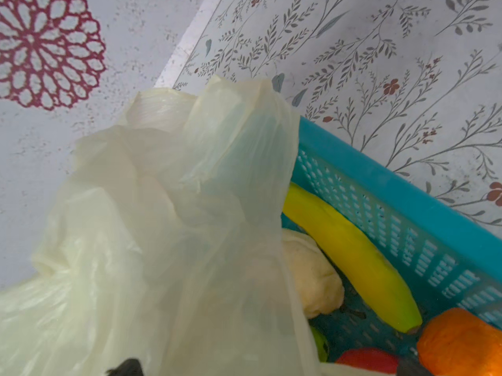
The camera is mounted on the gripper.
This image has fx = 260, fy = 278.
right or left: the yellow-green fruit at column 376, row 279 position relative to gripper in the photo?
right
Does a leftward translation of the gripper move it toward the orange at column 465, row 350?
no
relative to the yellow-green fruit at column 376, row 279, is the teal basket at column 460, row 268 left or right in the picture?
right
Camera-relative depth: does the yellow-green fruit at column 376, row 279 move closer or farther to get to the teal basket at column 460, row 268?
closer
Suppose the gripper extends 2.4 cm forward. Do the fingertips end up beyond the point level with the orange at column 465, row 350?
no
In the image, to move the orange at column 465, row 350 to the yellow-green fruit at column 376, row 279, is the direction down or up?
up
